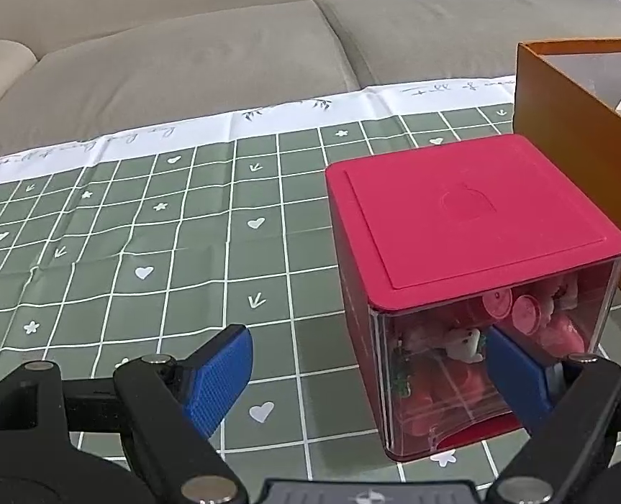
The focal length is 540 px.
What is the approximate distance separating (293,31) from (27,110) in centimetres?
49.6

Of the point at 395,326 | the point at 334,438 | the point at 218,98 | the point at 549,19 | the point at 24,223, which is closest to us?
the point at 395,326

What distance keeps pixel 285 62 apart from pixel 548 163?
609 millimetres

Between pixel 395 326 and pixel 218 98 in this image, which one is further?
pixel 218 98

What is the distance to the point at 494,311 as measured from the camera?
0.680 ft

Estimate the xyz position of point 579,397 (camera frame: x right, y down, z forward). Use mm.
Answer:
(44, 25, 79)

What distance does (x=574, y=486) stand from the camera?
6.0 cm

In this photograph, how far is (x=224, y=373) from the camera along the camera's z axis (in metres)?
0.120

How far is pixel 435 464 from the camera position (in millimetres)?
259

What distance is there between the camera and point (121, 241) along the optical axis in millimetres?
456

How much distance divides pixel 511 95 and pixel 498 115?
61 mm

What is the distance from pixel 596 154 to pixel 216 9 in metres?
1.092

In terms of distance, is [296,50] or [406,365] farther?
[296,50]

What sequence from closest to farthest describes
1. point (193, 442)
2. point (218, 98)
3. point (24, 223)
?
1. point (193, 442)
2. point (24, 223)
3. point (218, 98)

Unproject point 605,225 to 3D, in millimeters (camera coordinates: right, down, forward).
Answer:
(128, -10, 210)

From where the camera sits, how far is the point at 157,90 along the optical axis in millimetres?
756

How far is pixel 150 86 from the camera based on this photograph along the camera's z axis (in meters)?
0.772

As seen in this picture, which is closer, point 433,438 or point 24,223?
point 433,438

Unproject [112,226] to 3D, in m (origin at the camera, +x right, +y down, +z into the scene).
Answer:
(-0.186, -0.021, 0.478)

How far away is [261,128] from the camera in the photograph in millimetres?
604

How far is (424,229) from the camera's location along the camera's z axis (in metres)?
0.226

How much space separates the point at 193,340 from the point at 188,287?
5.6cm

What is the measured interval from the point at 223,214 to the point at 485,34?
0.578 m
